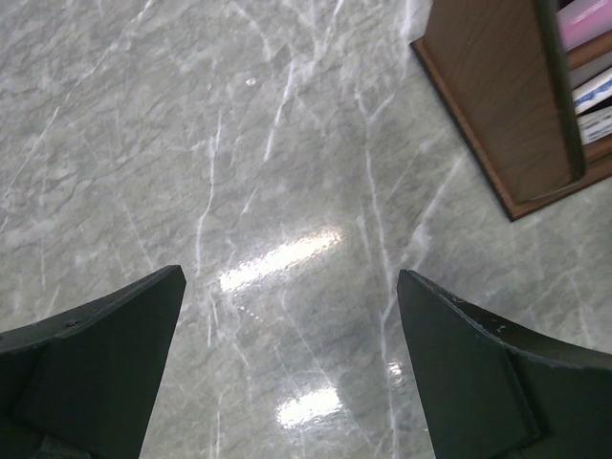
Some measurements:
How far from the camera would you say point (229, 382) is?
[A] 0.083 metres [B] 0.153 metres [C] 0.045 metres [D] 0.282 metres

D

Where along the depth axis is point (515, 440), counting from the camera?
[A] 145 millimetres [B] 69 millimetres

B

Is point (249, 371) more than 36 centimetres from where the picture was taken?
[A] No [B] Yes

A

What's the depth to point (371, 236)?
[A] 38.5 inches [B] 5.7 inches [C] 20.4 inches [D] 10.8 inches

D

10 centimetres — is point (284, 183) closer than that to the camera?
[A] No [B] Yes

A

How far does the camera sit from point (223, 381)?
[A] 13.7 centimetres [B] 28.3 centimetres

B

